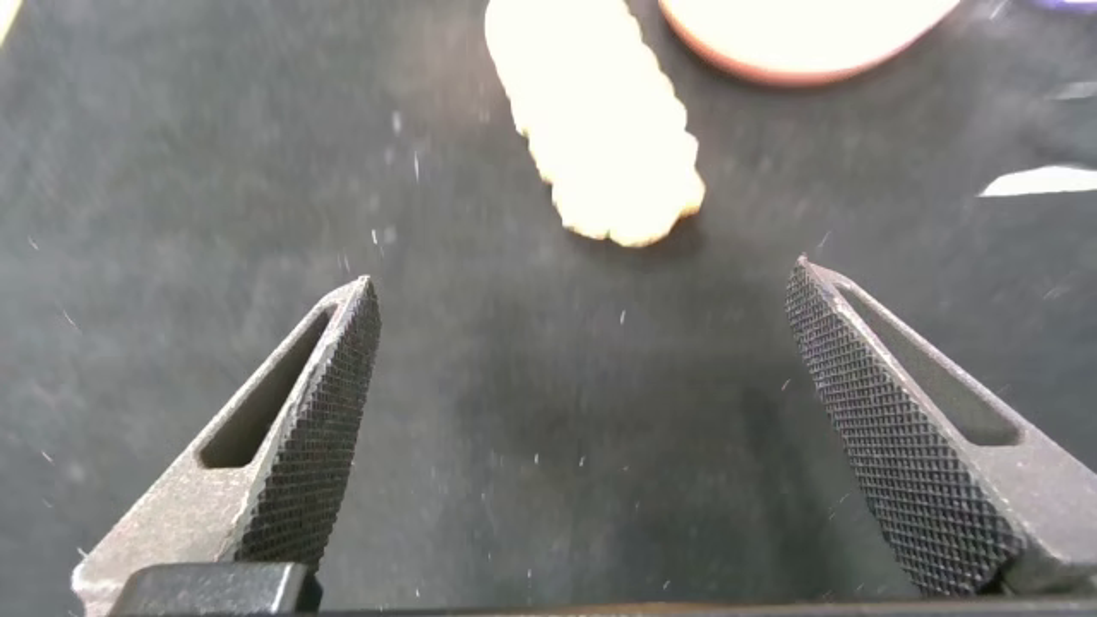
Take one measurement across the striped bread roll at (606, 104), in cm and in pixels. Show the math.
Actual span: about 6.4 cm
Endpoints: (528, 143), (665, 76)
Apparent span = sqrt((665 - 528)^2 + (143 - 76)^2) = 153 px
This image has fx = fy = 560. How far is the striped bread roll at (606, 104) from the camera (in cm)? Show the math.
Distance from the camera = focal length * actual span / apparent span = 560 * 6.4 / 153 = 23.4 cm
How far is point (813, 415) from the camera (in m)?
0.204
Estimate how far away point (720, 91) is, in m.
0.269
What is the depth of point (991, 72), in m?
0.273
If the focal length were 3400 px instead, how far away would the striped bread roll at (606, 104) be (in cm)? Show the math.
Distance from the camera = focal length * actual span / apparent span = 3400 * 6.4 / 153 = 142.2 cm
